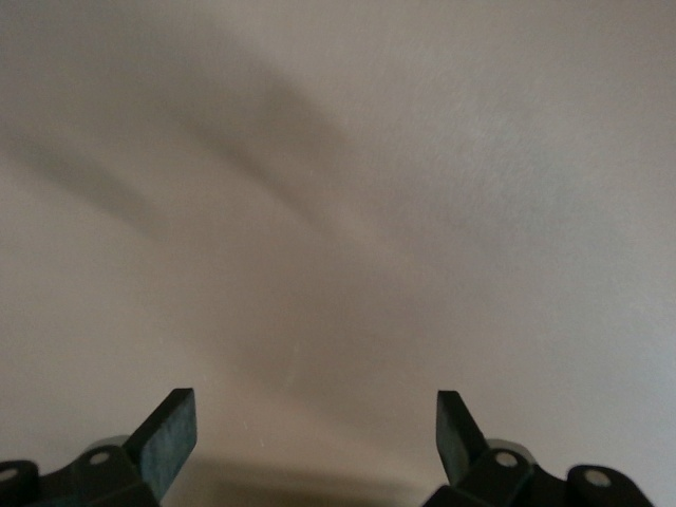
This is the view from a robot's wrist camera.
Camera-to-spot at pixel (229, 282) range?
Around 244 mm.
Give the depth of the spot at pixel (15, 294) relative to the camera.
Around 239 mm.
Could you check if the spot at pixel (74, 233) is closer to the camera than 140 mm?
No.
